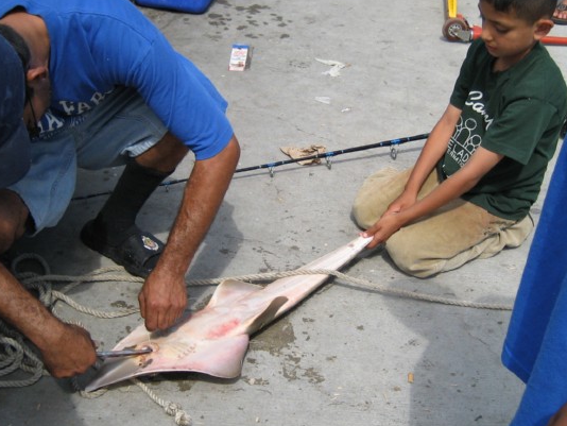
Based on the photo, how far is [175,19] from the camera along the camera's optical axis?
5071mm

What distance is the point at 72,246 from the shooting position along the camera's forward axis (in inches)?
122

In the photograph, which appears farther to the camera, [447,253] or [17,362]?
[447,253]

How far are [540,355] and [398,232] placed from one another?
71.1 inches

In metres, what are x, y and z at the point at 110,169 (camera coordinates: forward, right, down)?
(3.60, -0.79, -0.20)

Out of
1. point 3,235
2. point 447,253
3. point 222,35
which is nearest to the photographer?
point 3,235

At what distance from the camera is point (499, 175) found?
122 inches

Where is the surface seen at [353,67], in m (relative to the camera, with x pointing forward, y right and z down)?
(4.67, 0.42, -0.87)

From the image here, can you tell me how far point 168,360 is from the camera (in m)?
2.48

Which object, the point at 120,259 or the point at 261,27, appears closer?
the point at 120,259

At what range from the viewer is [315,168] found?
12.2ft

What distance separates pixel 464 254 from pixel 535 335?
5.46 feet

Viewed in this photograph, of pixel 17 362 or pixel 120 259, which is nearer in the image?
pixel 17 362

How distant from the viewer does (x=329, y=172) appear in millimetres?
3678

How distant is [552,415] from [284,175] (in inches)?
96.2

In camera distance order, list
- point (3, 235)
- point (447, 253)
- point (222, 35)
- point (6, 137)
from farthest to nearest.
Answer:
point (222, 35), point (447, 253), point (3, 235), point (6, 137)

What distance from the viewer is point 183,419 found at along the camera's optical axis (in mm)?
2362

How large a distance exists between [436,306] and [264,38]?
2.54 m

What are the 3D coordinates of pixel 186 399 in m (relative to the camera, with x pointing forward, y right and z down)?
(2.47, -0.30, 0.58)

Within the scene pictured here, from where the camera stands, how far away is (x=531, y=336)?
1.51 metres

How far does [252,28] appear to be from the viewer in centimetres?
504

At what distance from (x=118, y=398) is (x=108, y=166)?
967 millimetres

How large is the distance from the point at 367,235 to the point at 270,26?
245 centimetres
